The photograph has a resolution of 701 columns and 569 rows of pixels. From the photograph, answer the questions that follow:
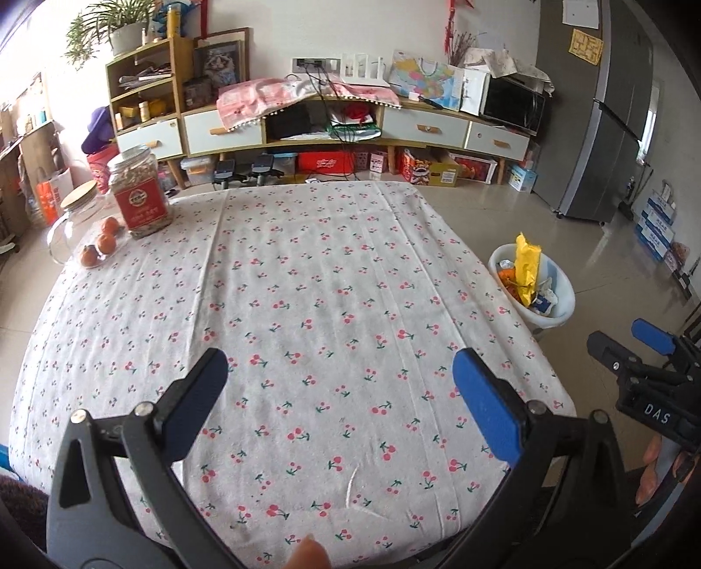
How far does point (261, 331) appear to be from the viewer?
10.97 inches

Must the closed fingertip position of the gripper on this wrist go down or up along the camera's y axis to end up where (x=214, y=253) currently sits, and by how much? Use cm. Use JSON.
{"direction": "up", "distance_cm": 6.6}

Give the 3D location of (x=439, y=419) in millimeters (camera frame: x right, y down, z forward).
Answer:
(93, 134, 212)

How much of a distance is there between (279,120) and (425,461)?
130.8 centimetres

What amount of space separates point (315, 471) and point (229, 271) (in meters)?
0.265

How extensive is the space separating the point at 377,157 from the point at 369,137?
7.92 inches

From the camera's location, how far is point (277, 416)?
0.700 ft

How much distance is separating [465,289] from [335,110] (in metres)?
1.161

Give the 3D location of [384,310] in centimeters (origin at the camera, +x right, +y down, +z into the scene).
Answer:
(5.1, 4.0, 30.7)

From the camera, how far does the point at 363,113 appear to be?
44.80 inches

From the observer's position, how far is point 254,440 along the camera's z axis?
19.4 cm

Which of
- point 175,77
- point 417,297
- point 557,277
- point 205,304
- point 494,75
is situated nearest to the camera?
point 205,304

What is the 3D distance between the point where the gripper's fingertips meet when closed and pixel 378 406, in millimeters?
132

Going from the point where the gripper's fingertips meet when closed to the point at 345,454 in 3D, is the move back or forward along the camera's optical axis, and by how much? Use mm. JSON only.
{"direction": "forward", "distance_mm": 60}

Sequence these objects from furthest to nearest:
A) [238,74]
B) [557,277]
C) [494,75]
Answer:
[238,74] → [494,75] → [557,277]

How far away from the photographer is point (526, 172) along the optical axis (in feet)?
4.374

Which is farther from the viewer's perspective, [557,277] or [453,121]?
[453,121]

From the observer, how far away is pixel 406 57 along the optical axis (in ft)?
3.471

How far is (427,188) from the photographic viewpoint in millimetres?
1256

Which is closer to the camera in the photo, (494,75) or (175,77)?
(175,77)

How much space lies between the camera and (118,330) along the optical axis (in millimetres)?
251

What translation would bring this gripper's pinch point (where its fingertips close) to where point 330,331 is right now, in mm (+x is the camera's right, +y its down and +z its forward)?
(-9, 26, 152)

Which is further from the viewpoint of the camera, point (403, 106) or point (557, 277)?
point (403, 106)

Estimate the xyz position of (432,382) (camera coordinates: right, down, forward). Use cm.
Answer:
(9.2, 10.6, 24.1)

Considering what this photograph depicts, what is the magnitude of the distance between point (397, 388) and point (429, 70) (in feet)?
5.078

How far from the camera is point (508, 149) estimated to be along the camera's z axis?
122.2 centimetres

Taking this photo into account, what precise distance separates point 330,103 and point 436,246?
108.4 cm
